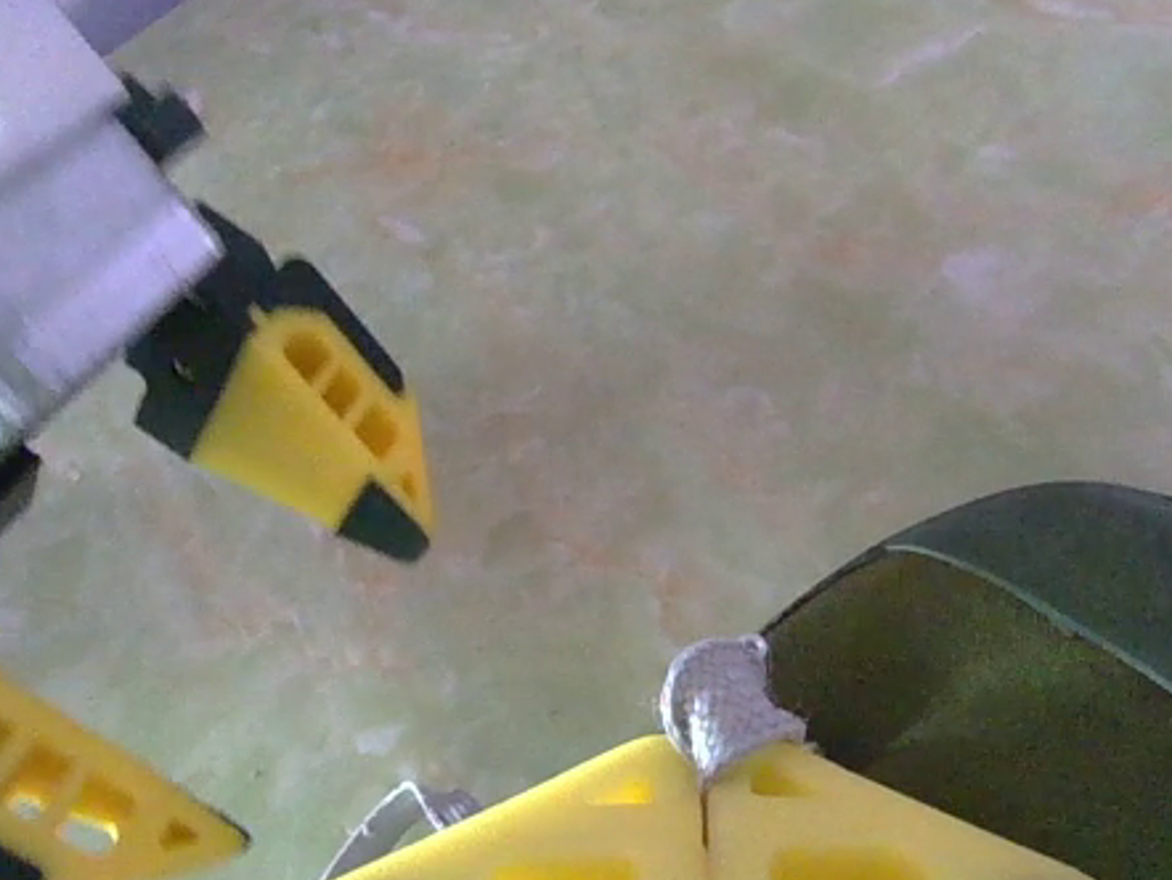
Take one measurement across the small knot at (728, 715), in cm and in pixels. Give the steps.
Real size ≈ 1.0 cm
Edge pixels: (695, 644), (747, 754)
Apparent size = √((747 - 695)² + (754 - 644)²) = 122 px
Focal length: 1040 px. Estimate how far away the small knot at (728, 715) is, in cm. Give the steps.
Depth = focal length × real size / apparent size = 1040 × 1.0 / 122 = 8.5 cm
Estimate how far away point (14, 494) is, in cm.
20.7
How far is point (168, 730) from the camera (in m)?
0.31
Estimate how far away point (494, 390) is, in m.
0.34
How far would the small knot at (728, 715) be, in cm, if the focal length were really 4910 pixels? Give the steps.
Depth = focal length × real size / apparent size = 4910 × 1.0 / 122 = 40.2 cm
